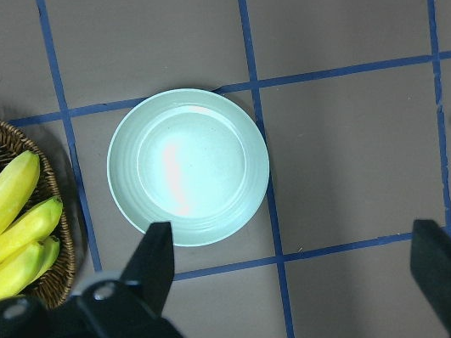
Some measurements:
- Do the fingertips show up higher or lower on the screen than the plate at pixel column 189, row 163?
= lower
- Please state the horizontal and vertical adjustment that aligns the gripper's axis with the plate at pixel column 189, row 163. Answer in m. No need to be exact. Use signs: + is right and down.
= (-0.11, 0.07)
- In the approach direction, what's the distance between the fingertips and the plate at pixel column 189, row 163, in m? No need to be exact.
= 0.33
